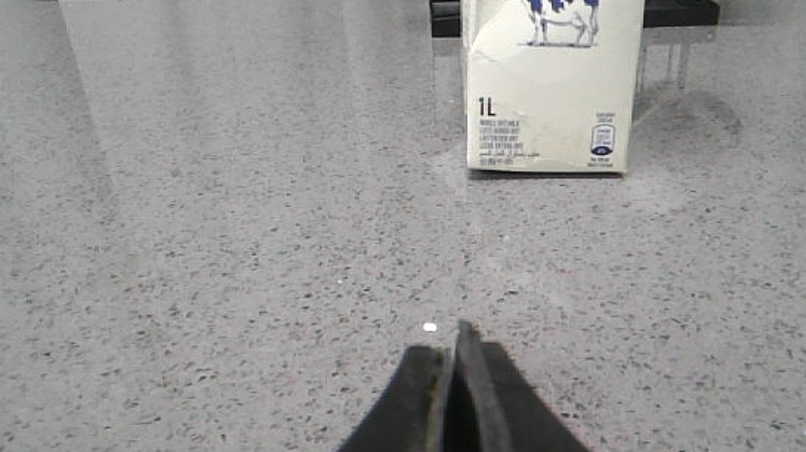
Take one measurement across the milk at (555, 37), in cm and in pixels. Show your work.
Physical size ≈ 7.3 cm
Edge pixels: (463, 37), (639, 37)
Size in the image = 639 − 463 = 176 px
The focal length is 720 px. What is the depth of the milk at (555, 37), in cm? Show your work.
Distance = focal length × physical size / size in the image = 720 × 7.3 / 176 = 29.9 cm
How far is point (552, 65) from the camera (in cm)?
30.7
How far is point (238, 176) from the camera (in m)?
0.350
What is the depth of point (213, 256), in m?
0.284
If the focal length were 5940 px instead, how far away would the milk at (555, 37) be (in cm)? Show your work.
Distance = focal length × physical size / size in the image = 5940 × 7.3 / 176 = 246.4 cm
